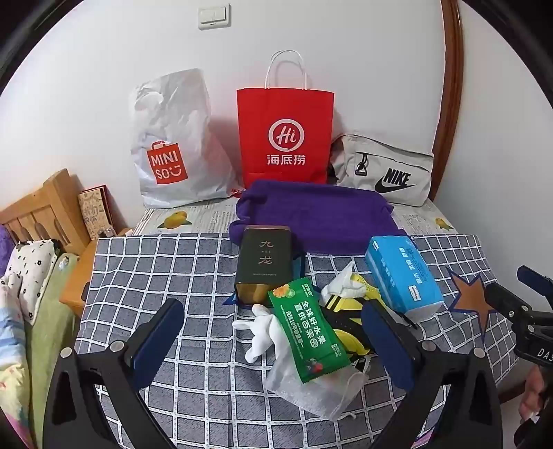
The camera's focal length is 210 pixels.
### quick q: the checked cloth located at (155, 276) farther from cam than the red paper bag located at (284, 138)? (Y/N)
N

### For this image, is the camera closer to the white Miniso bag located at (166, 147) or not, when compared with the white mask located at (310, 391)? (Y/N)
N

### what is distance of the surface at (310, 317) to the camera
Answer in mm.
roughly 232 mm

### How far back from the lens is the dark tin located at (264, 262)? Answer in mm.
roughly 297 mm

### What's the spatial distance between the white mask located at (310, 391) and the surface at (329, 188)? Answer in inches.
roughly 18.3 in

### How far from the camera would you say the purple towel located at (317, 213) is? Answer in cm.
roughly 48.6 cm

